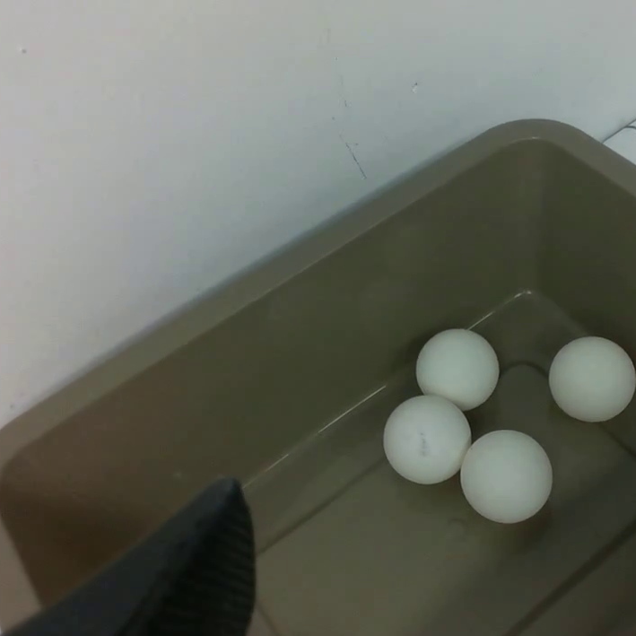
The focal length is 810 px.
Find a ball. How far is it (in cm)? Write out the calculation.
Position in the image: (593, 369)
Opposite edges: (566, 344), (618, 413)
Apparent size = sqrt((618 - 566)**2 + (413 - 344)**2) = 86 px
True size ~ 3.9 cm
Distance from the camera = focal length * true size / apparent size = 810 * 3.9 / 86 = 36.7 cm
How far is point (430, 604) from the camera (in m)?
0.349
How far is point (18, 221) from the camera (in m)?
0.296
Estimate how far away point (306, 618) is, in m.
0.350
